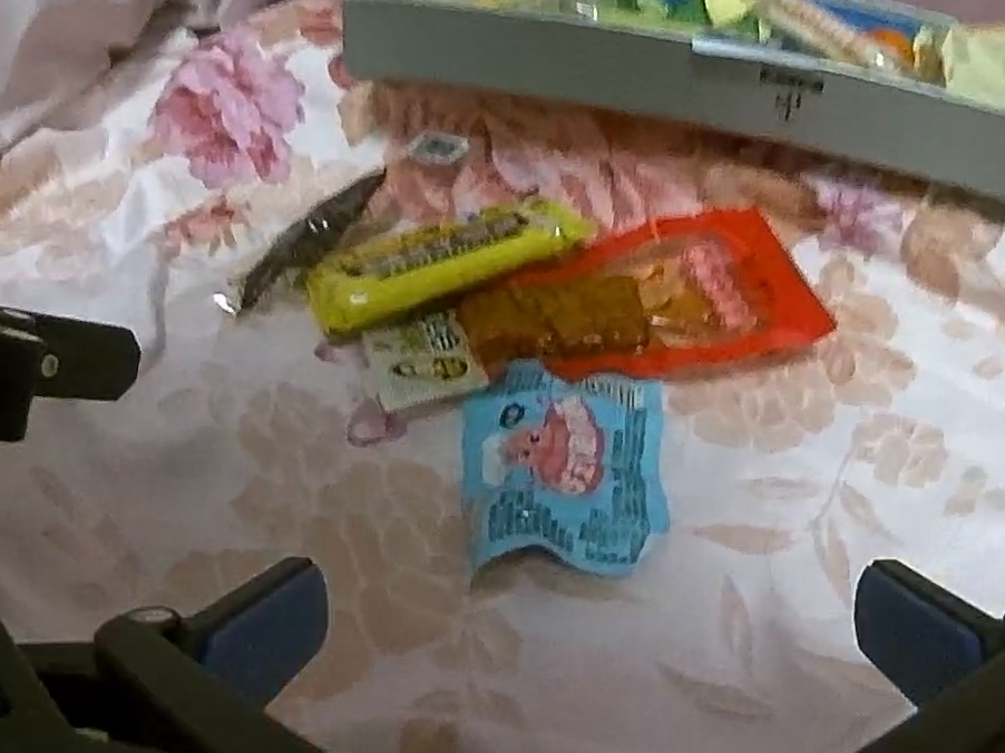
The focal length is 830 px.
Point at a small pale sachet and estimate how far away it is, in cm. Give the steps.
Pixel: (423, 363)
Endpoints: (371, 376), (469, 348)
Size in the image = sqrt((469 - 371)^2 + (376 - 348)^2) = 102 px
Real size ≈ 3.6 cm
Distance = focal length * real size / size in the image = 830 * 3.6 / 102 = 29.3 cm
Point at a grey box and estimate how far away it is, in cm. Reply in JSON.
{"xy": [763, 96], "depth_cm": 28.9}
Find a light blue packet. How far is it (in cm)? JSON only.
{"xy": [563, 475], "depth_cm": 24.0}
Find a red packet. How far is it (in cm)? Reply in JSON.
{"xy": [663, 296], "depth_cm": 30.4}
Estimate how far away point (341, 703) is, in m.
0.184
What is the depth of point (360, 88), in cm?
36.5
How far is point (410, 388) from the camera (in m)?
0.269
